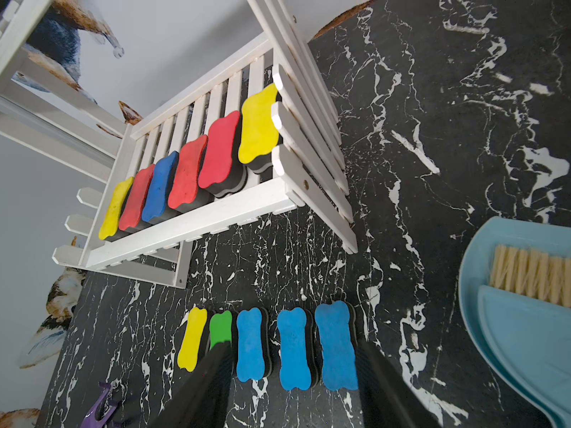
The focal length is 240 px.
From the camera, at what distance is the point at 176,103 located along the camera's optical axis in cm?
33.0

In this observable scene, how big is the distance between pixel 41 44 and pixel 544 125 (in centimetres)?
86.9

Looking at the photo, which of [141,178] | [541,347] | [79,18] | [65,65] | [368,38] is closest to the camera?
[541,347]

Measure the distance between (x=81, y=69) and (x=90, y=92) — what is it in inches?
2.63

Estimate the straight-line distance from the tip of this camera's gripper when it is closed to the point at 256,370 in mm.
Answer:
204

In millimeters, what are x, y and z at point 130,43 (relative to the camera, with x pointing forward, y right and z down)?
(531, -330, -340)

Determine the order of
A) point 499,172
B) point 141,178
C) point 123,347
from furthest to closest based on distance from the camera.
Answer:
point 123,347 → point 141,178 → point 499,172

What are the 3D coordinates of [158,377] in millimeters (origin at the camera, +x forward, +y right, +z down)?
(360, -187, 226)

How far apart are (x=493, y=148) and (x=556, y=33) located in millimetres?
133

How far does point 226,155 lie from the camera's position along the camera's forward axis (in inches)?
7.94

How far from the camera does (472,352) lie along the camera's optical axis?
18.8 cm

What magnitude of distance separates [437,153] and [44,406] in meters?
0.813

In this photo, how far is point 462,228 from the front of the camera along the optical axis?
0.222 m

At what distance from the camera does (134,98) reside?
0.650 metres

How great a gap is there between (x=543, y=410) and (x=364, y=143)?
0.275 meters

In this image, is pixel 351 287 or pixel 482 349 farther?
pixel 351 287

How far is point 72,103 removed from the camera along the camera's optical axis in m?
0.330

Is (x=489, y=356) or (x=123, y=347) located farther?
(x=123, y=347)

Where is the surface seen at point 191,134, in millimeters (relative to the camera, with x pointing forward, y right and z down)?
(295, -113, -89)

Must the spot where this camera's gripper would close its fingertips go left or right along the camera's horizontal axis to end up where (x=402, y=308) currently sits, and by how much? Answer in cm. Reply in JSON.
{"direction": "right", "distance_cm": 10.9}

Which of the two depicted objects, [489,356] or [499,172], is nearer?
[489,356]

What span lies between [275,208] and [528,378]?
207 mm

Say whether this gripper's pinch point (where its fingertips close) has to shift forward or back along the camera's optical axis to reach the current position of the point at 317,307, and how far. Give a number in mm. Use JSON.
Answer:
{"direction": "forward", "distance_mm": 156}

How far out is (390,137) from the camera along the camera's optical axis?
299mm

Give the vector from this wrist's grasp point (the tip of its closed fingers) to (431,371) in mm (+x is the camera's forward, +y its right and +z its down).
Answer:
(103, 120, 74)

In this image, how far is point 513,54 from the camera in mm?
255

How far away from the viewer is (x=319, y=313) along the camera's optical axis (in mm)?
246
